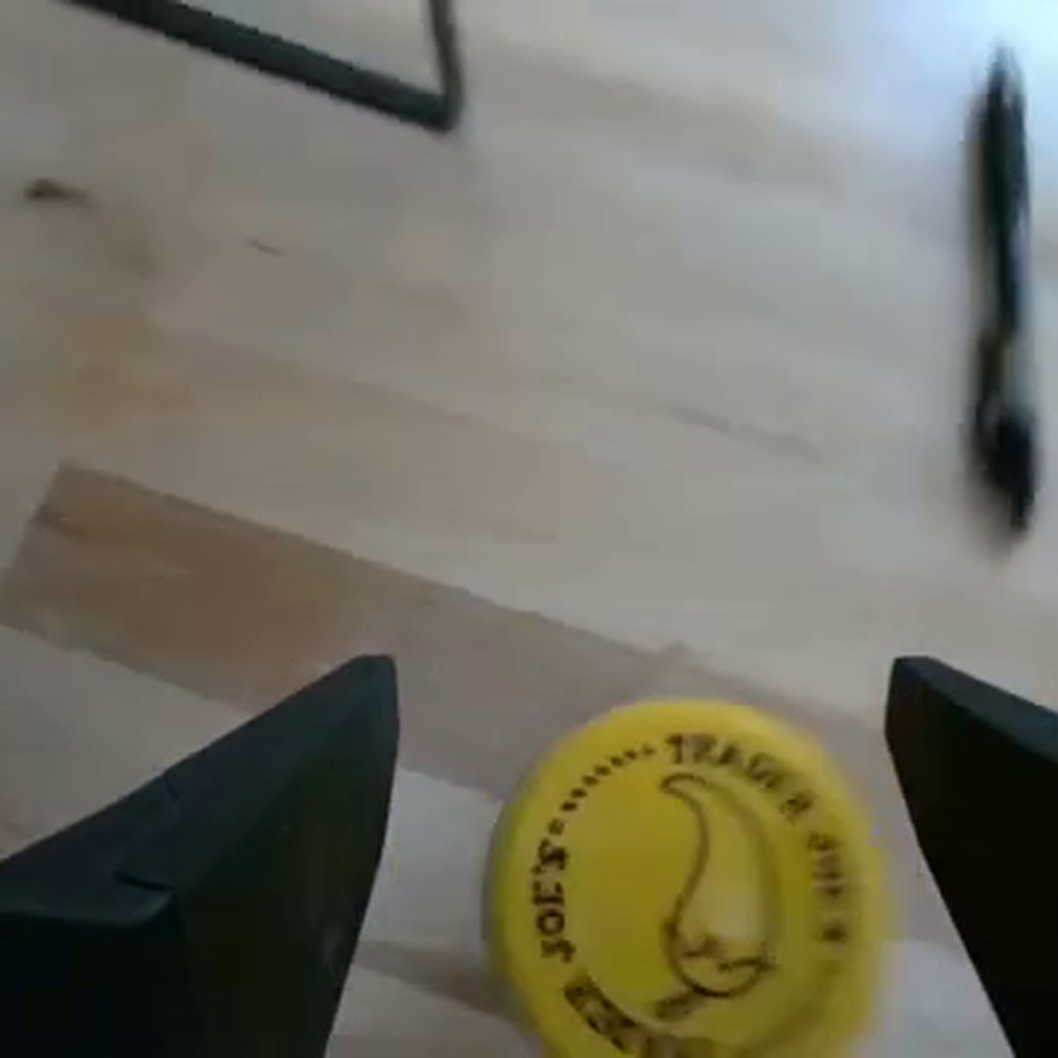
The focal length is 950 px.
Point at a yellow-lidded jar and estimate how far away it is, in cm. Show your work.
Location: (689, 900)
Edge pixels: (489, 878), (880, 878)
Size in pixels = 880 − 489 = 391 px
Actual size ≈ 4.7 cm
Distance from the camera = focal length × actual size / size in pixels = 950 × 4.7 / 391 = 11.4 cm
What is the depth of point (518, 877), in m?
0.114
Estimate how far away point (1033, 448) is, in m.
0.238
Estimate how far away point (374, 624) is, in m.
0.232
